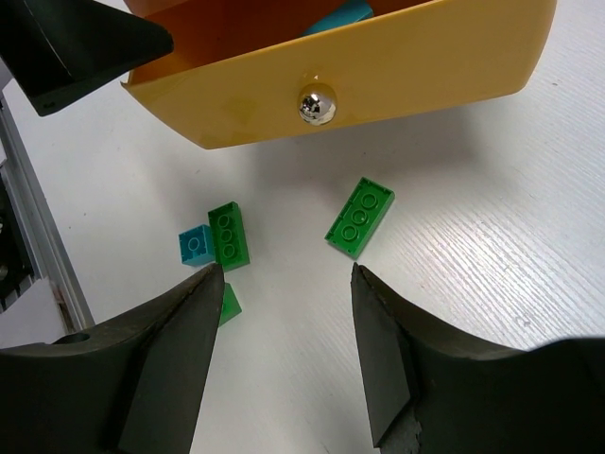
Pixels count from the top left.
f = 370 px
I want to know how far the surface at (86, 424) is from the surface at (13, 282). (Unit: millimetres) They're about 548 millimetres apart.
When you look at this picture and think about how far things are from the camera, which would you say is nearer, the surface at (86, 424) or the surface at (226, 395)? The surface at (86, 424) is closer.
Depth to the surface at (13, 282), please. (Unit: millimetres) Roughly 484 millimetres from the viewpoint.
